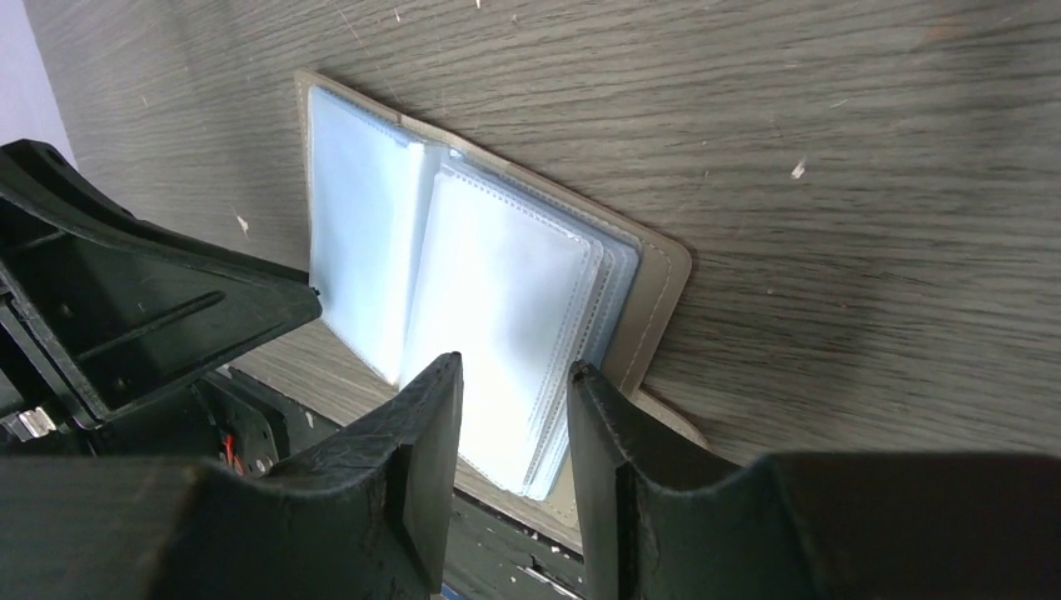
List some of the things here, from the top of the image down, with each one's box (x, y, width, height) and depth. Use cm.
1. beige cardboard sheet: [295, 70, 397, 458]; 13.2 cm
2. white notebook: [307, 86, 334, 413]; 17.5 cm

